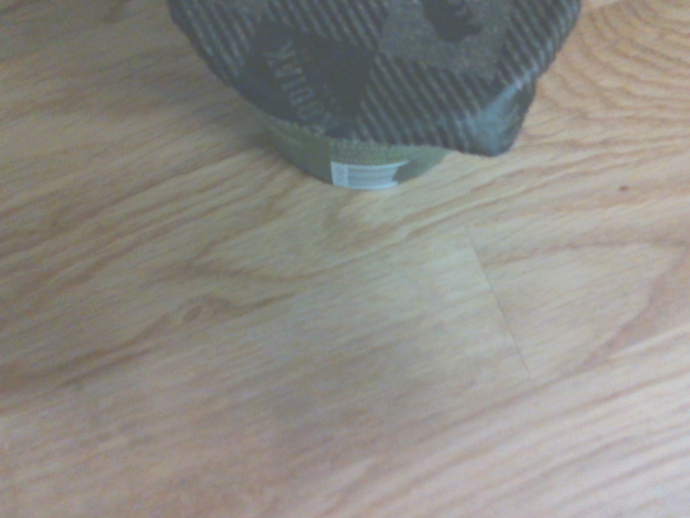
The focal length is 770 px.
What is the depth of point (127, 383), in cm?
21.0
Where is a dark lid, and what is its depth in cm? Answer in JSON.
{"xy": [398, 37], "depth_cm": 15.3}
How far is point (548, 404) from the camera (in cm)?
21.0
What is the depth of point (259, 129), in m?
0.228
